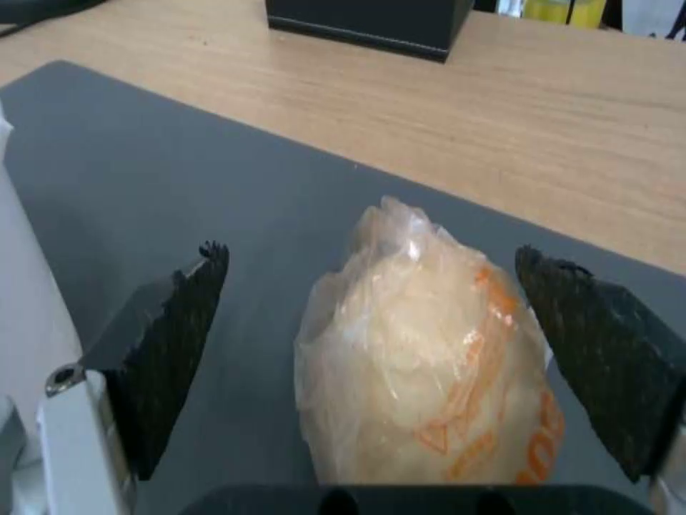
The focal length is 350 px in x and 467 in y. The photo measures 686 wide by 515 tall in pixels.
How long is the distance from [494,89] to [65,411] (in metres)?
0.306

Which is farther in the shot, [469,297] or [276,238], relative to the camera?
[276,238]

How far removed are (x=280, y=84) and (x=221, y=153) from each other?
0.277ft

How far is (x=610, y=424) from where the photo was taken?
3.28 inches

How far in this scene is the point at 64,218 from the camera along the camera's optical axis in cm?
22.3

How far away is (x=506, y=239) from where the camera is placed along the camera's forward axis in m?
0.192

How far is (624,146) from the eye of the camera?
0.771ft

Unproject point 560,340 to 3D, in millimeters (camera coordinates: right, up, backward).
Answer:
(63, -18, -100)

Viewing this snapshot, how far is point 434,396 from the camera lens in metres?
0.091

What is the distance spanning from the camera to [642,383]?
0.075m

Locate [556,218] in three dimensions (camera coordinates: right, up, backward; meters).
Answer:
(0.122, 0.017, -0.200)

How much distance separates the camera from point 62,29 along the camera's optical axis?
39.9cm

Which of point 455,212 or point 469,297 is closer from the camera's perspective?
point 469,297

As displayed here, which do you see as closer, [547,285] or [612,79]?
[547,285]

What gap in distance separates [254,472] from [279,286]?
7.0 cm

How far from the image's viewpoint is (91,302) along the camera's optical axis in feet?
0.608

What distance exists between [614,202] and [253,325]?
0.214m

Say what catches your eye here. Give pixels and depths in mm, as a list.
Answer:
- ball (429,365): 91 mm
